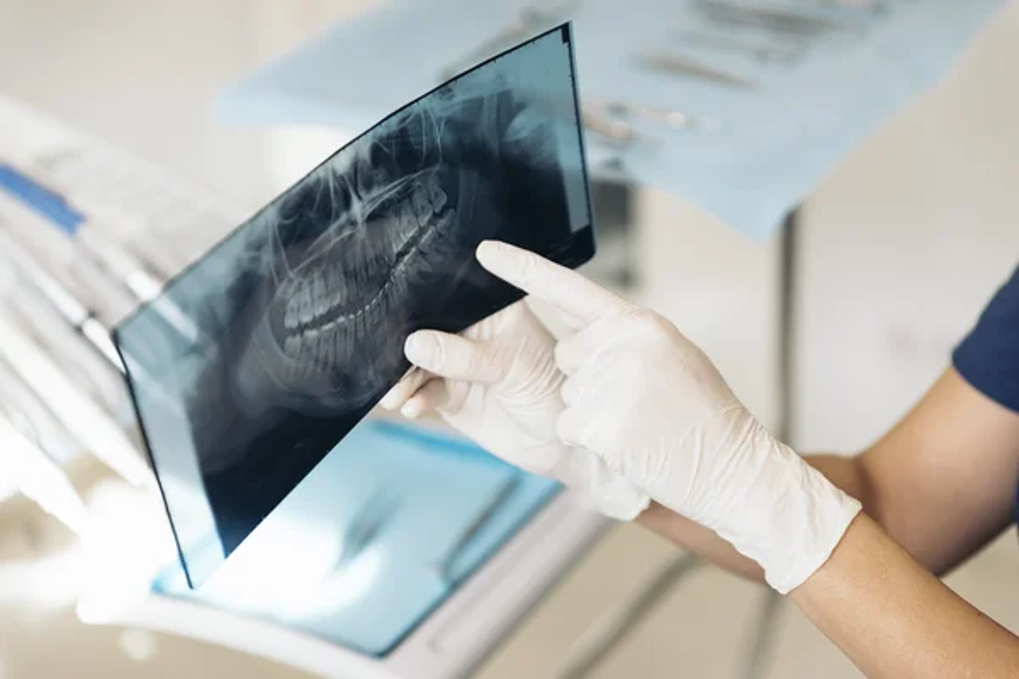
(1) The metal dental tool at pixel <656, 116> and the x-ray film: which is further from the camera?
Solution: metal dental tool
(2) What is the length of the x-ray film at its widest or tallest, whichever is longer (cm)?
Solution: 28.3
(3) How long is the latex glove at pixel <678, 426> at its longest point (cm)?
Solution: 24.4
